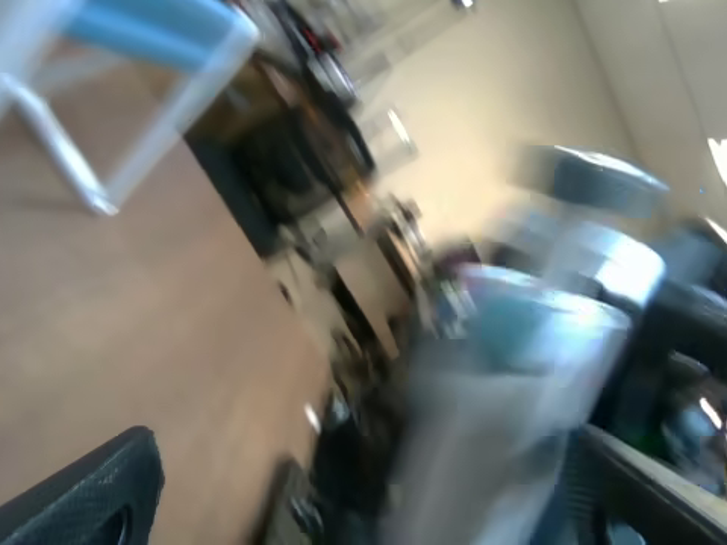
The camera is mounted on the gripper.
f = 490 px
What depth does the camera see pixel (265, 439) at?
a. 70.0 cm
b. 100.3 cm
a
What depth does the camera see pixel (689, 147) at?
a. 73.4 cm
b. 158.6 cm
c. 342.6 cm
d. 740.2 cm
c
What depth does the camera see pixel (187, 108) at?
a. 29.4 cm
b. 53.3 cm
b
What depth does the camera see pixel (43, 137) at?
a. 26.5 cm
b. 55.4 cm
b
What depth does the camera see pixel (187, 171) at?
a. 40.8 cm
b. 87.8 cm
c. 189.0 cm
b
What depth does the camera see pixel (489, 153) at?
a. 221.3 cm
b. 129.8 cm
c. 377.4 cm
c
